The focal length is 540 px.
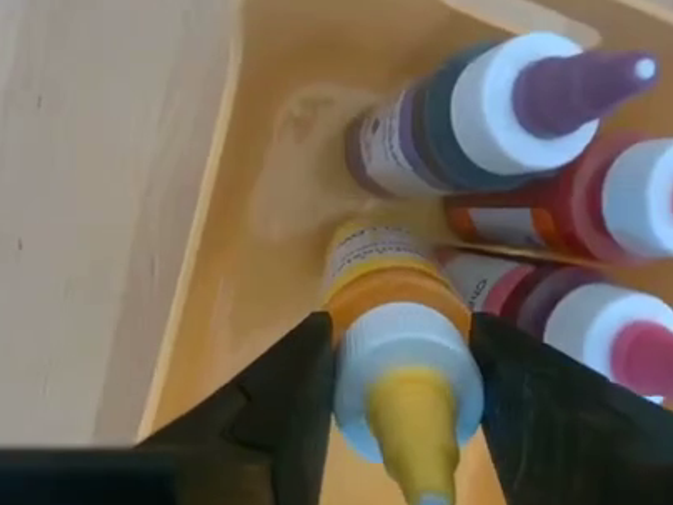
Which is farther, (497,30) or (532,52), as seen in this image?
(497,30)

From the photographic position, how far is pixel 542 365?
0.08 meters

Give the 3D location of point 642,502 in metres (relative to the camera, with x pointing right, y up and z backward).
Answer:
(0.030, -0.025, -0.052)

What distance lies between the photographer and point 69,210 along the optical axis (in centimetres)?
17.1

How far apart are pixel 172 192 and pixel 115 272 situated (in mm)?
32

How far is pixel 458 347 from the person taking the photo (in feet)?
0.30

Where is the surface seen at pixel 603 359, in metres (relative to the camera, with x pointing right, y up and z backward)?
(0.057, -0.023, -0.113)

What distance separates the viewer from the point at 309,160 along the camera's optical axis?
186 mm

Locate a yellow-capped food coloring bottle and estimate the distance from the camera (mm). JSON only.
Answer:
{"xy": [393, 357], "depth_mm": 88}

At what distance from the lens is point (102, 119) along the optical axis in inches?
6.75

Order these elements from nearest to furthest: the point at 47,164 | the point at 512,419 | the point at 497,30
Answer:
the point at 512,419 < the point at 497,30 < the point at 47,164

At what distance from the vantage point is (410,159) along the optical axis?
136mm

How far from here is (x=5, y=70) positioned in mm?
164

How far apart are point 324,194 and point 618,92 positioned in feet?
0.37

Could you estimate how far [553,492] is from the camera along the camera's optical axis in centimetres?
7.0

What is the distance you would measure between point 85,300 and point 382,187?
0.10 metres

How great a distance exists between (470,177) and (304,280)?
0.278ft

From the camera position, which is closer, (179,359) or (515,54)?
(515,54)
